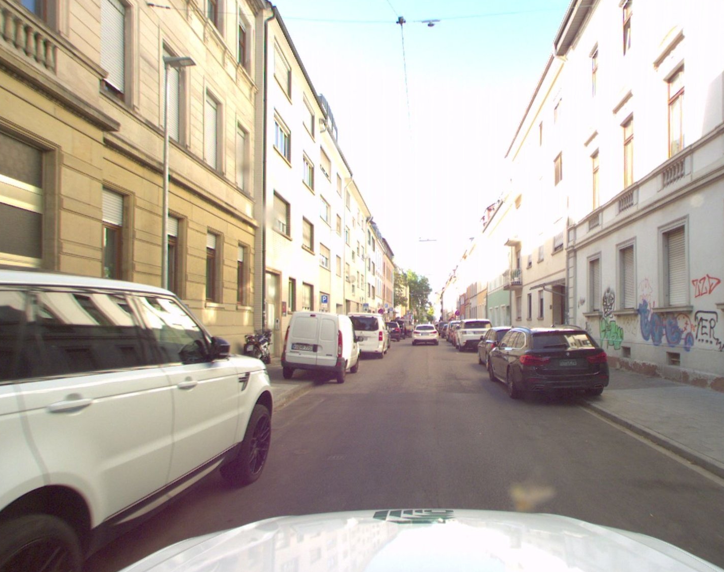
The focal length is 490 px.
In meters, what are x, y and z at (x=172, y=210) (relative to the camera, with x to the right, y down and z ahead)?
(-4.46, -1.75, 12.43)

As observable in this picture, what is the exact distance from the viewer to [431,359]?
19.7m

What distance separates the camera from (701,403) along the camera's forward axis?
25.8 ft

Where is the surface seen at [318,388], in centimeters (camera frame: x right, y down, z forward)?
(-100, 244, 1171)

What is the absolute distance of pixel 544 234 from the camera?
2394 cm

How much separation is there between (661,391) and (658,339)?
2890 mm

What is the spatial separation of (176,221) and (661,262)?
1218cm

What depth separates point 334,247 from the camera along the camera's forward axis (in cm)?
3295

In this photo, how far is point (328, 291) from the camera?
27.6 metres

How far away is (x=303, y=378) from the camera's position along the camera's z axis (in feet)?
42.2

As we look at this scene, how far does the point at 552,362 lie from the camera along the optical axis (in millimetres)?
8627

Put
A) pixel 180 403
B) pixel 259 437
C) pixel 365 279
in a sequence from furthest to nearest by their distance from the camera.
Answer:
pixel 365 279 > pixel 259 437 > pixel 180 403

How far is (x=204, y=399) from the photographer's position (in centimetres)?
371

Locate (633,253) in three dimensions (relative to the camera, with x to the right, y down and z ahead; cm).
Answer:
(782, -93, 1352)

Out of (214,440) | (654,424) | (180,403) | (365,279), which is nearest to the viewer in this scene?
(180,403)

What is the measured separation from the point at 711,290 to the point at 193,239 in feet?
40.2

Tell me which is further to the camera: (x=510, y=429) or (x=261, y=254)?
(x=261, y=254)

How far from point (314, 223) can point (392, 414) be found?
1922 cm

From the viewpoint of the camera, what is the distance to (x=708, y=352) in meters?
9.46

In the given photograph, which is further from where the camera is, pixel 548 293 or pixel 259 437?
pixel 548 293

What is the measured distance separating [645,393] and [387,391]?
17.5 feet

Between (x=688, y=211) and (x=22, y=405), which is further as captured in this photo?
(x=688, y=211)

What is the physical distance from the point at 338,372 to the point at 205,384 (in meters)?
9.29
